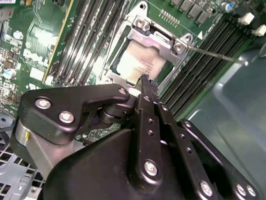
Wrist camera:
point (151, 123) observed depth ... 91 mm.
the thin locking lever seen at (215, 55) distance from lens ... 177 mm.
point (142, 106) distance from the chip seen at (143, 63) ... 80 mm.
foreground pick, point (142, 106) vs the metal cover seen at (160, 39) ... Point (142, 106).
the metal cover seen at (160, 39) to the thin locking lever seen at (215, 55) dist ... 66 mm.
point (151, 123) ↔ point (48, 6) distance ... 144 mm.
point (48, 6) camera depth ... 150 mm.
